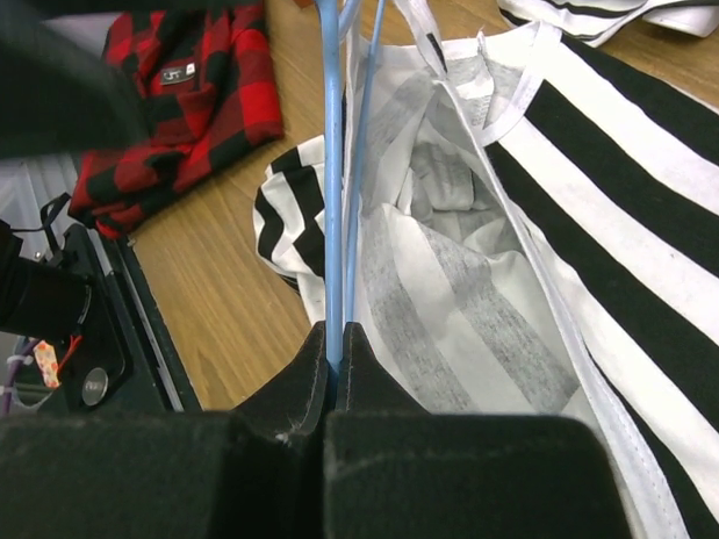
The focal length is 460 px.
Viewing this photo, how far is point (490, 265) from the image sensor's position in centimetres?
19.9

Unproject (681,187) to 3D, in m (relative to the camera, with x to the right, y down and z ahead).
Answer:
(0.134, -0.034, 0.188)

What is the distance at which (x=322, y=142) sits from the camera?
296mm

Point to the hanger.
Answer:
(331, 166)

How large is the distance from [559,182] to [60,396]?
0.42 m

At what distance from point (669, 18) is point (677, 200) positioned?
0.351 feet

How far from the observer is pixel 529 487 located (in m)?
0.03

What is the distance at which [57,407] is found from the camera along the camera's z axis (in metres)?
0.39

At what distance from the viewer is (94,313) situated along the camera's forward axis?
0.40 metres

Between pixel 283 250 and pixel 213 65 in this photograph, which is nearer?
pixel 283 250

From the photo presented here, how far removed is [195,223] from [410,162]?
8.72 inches

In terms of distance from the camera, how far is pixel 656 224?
18.4cm

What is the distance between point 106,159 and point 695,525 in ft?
1.50

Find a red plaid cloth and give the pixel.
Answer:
(180, 84)

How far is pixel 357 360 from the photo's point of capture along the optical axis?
0.352ft

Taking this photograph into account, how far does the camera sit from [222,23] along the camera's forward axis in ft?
1.34

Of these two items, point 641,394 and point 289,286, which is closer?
point 641,394

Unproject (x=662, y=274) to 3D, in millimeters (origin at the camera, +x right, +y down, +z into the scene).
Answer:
(115, 2, 171)

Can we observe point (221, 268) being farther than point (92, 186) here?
No
